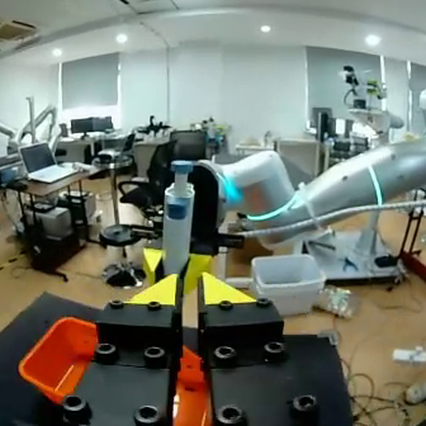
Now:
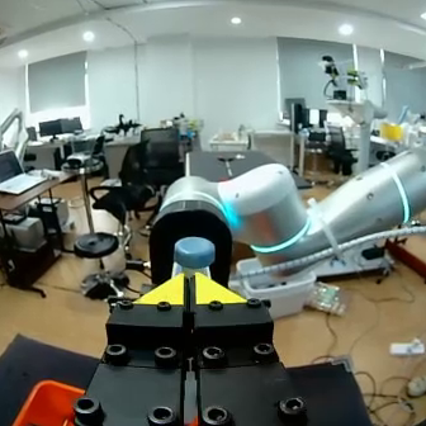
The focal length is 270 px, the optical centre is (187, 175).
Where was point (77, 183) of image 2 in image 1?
[106, 179]
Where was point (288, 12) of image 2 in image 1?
[315, 21]
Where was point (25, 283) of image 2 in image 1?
[49, 267]
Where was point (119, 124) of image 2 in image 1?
[150, 125]
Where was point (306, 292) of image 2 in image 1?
[315, 292]
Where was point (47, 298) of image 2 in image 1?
[69, 282]
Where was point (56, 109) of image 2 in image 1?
[88, 107]
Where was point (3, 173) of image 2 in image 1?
[36, 163]
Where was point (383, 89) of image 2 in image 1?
[409, 101]
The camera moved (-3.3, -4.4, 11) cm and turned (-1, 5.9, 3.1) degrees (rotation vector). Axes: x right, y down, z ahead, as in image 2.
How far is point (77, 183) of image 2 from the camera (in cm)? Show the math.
Same point in image 1: (106, 179)
Lens distortion: too large to triangulate
Depth ≈ 429.8 cm
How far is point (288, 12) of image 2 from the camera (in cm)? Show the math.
Same point in image 1: (315, 21)
Lens distortion: too large to triangulate
Depth ≈ 296.0 cm
